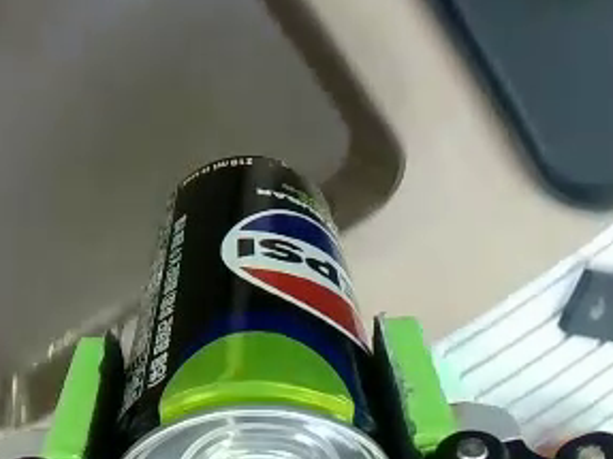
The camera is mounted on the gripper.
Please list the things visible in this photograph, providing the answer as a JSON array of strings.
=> ["black Pepsi can with a lime green band", "green gripper fingers", "beige surface with a recessed area", "dark grey object with a rounded corner", "white ribbed surface", "small black object"]
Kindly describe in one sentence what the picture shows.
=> A black Pepsi can with a lime green band is positioned between two green gripper fingers above a beige surface with a recessed area, with a dark grey rounded object and a white ribbed surface to the right.
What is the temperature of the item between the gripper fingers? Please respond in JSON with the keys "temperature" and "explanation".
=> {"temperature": null, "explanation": "The temperature of the item cannot be determined from the photograph."}
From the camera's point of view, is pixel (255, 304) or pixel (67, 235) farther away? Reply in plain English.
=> Between pixel (67, 235) and pixel (255, 304), the one lying at greater depth is pixel (67, 235).
